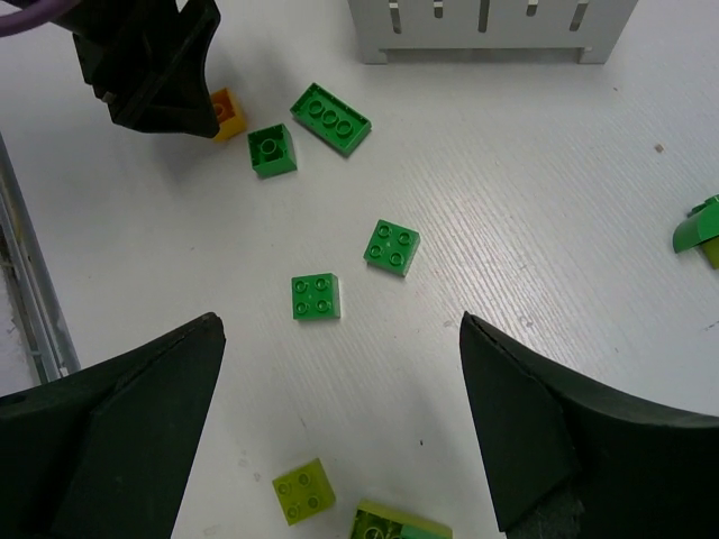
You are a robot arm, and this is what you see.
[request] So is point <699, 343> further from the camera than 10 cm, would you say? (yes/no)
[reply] yes
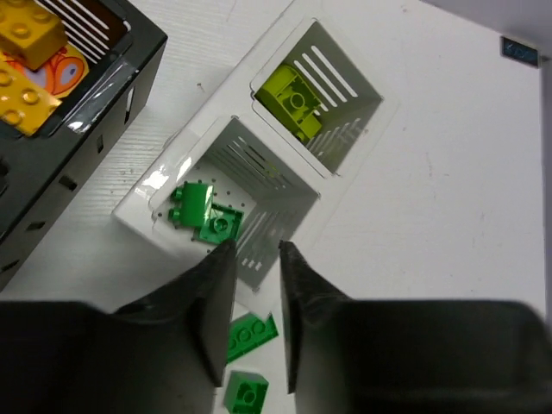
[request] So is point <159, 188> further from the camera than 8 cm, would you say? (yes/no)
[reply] yes
